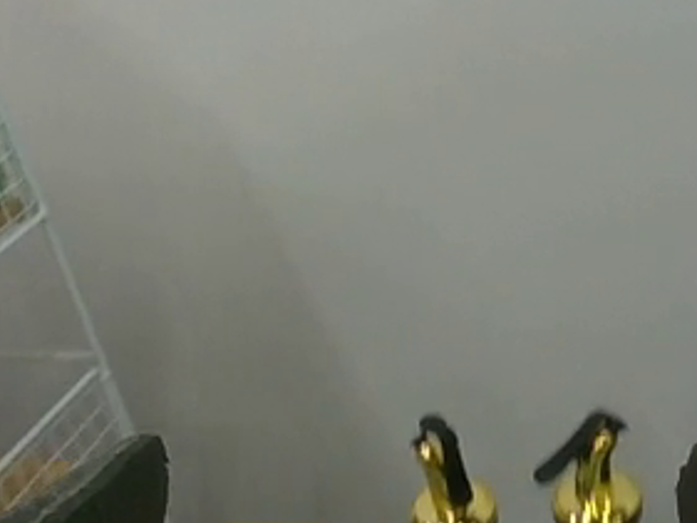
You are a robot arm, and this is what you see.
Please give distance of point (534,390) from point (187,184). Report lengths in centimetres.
24 centimetres.
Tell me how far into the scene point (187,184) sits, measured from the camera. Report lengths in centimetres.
59 centimetres.
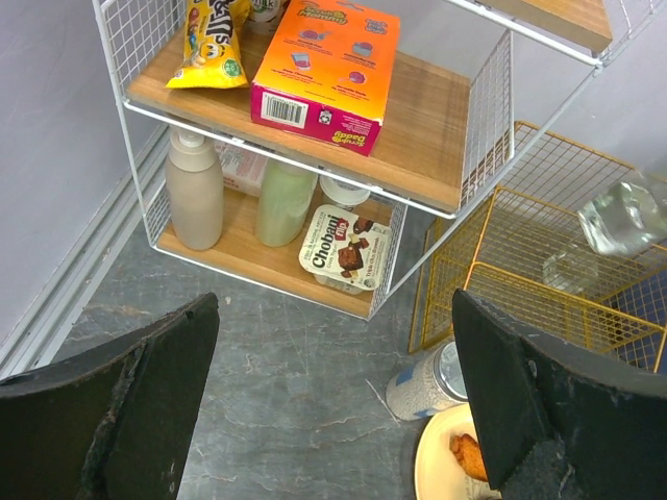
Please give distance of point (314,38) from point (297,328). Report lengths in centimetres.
33 centimetres.
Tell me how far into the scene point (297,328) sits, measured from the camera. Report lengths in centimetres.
52 centimetres.
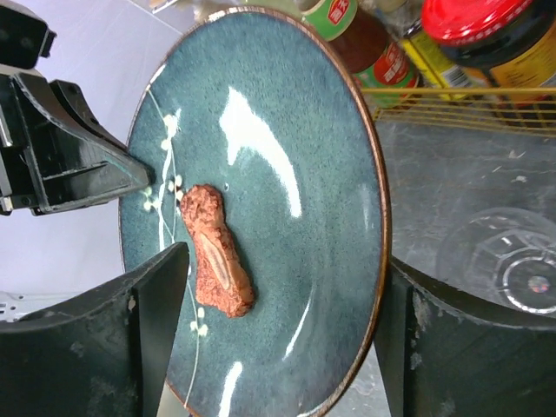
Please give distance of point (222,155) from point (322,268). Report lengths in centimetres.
9 centimetres.
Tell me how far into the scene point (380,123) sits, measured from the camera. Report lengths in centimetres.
44 centimetres.
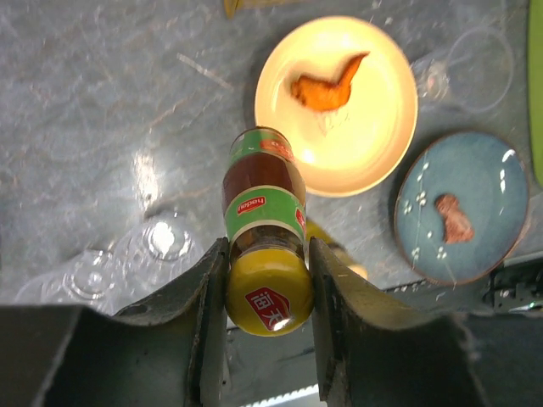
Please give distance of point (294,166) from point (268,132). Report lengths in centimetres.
5 centimetres.
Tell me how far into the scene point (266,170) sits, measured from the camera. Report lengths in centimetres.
18 centimetres.
